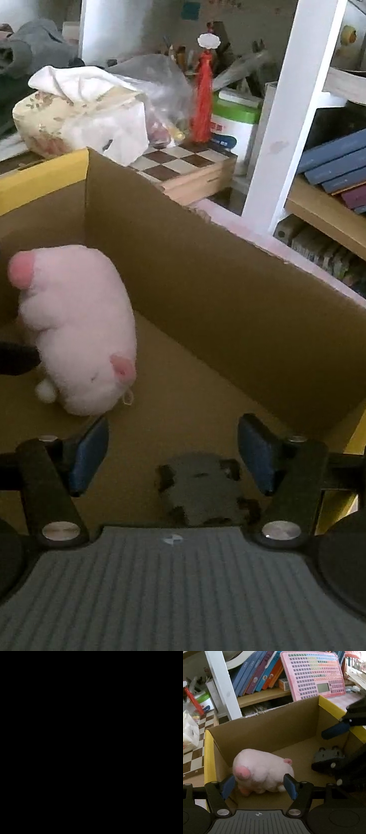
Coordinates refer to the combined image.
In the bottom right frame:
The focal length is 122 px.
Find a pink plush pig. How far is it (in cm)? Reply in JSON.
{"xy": [262, 770], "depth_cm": 18.4}
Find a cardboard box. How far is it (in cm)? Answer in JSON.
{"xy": [267, 726], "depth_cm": 23.0}
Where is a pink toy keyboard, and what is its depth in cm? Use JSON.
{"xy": [313, 675], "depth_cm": 39.0}
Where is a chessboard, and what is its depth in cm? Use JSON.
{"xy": [187, 758], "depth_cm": 26.0}
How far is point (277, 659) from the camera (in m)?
0.385
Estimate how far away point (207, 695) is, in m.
0.406
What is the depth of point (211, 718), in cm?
37.0
